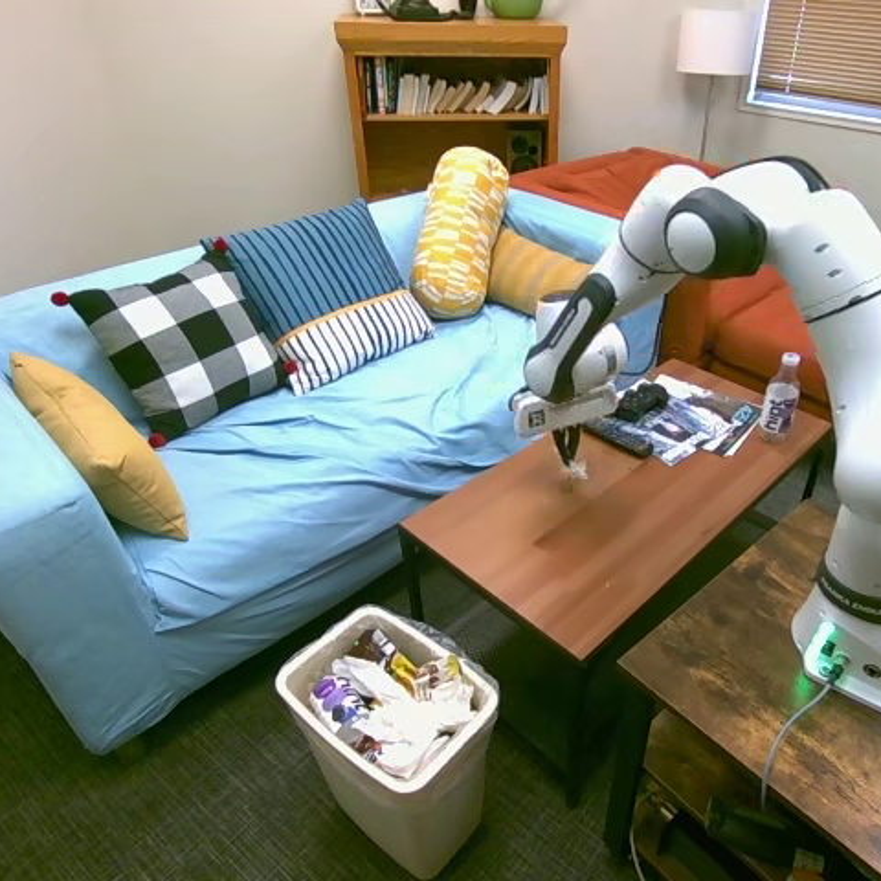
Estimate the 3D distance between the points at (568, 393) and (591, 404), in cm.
22.0
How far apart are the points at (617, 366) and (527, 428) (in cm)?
22.2
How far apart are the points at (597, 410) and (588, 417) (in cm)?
2.2
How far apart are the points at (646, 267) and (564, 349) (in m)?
0.18
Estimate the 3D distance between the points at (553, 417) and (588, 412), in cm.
6.9
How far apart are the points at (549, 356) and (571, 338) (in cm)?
5.9
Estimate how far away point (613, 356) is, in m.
1.17
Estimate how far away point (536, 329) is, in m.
1.23
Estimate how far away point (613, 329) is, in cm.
119.0
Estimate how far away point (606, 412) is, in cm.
136.2
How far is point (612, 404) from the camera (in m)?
1.36
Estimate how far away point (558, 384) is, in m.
1.12
